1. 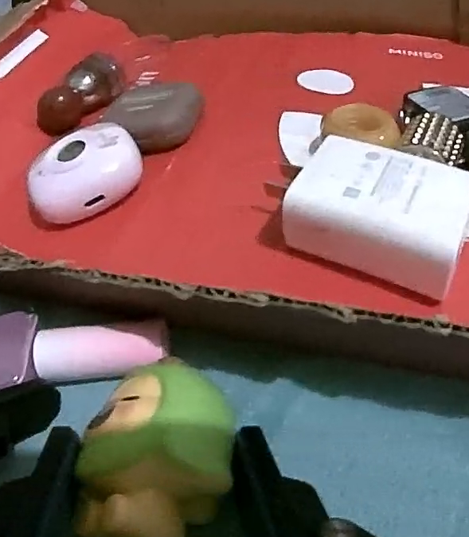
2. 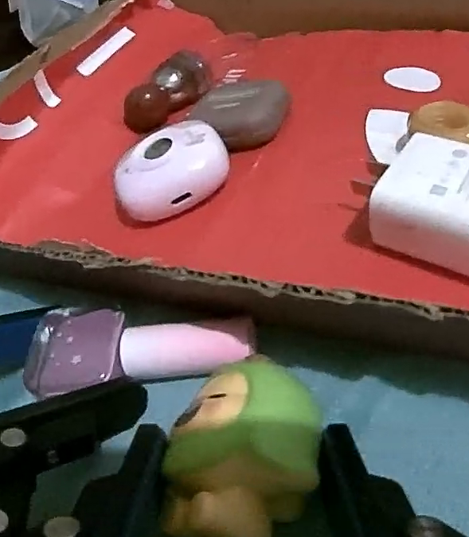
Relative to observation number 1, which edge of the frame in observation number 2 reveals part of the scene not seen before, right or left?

left

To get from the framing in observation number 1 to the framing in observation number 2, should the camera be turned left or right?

left

